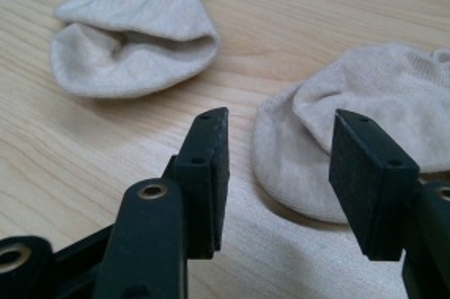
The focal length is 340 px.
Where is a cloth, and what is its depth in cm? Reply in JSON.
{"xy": [139, 43], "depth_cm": 17.4}
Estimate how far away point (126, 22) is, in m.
0.168
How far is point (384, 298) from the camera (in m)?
0.118
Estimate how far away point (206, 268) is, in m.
0.121
